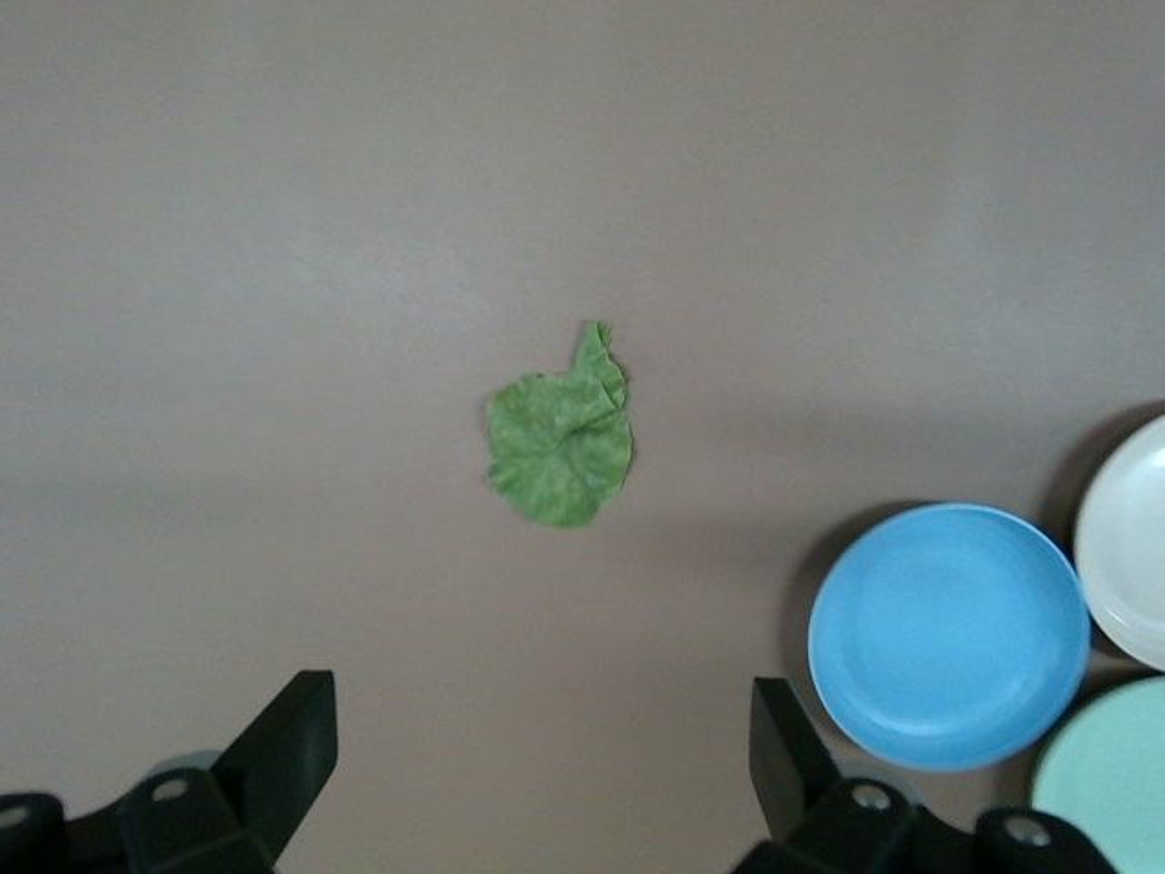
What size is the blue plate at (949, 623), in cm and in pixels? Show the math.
Real size: about 19.3 cm
Edges: (809, 636), (1089, 636)
Size in pixels = 1089 - 809 = 280 px
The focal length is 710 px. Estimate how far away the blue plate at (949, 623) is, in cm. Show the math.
Depth = focal length * real size / size in pixels = 710 * 19.3 / 280 = 48.9 cm
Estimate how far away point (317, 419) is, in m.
0.511
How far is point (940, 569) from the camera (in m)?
0.508
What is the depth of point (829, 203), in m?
0.486
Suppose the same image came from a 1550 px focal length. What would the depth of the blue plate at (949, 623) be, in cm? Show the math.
Depth = focal length * real size / size in pixels = 1550 * 19.3 / 280 = 106.8 cm
